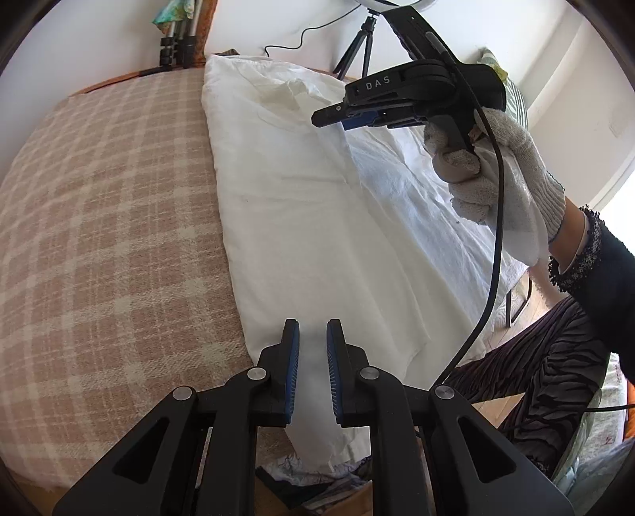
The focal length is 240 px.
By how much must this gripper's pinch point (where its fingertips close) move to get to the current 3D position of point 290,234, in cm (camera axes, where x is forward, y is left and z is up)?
(2.5, 1.4, 5.3)

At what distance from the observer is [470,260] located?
220mm

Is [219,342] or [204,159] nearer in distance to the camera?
[219,342]

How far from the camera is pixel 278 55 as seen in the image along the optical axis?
0.425m

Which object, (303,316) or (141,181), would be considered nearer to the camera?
(303,316)

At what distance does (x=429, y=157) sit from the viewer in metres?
0.331

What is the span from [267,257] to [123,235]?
4.13 inches

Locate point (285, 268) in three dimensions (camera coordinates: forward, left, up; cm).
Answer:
(14.4, 1.7, -0.4)

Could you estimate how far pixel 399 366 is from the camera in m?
0.130

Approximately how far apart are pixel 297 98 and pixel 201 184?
0.159m

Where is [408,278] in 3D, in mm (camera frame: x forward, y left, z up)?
(167, -69, -12)

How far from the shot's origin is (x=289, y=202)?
0.553 feet

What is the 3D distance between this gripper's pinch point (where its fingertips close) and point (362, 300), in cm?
3.6

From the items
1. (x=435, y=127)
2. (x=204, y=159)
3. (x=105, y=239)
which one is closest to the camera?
(x=105, y=239)

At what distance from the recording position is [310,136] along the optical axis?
22.1cm

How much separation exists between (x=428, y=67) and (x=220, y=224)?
17.5 cm

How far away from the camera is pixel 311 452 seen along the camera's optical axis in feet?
0.307

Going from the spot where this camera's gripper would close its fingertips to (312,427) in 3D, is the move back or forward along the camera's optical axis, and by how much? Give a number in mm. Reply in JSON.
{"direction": "back", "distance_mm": 30}

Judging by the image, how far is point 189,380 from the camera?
0.102 meters

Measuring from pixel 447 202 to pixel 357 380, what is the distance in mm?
273

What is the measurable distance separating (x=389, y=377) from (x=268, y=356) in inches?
1.81

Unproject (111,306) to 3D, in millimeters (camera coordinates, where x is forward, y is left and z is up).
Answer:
(105, 118, -26)

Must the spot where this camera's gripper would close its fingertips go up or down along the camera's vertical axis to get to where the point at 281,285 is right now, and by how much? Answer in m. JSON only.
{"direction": "up", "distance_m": 0.022}

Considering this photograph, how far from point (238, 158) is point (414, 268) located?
0.531 feet

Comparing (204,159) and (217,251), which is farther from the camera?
(204,159)

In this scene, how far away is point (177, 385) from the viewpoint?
3.88 inches

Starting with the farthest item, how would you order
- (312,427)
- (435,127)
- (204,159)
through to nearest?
(204,159), (435,127), (312,427)
